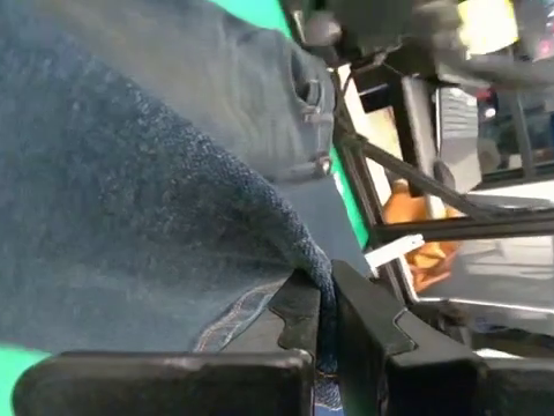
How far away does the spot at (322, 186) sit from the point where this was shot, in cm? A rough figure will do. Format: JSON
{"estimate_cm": 58}
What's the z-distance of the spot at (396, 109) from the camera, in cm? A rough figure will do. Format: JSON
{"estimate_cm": 94}
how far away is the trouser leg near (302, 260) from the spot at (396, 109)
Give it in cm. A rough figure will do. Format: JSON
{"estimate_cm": 93}
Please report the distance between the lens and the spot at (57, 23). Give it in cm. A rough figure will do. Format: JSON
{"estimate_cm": 33}
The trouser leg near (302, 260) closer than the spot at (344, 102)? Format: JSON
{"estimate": true}
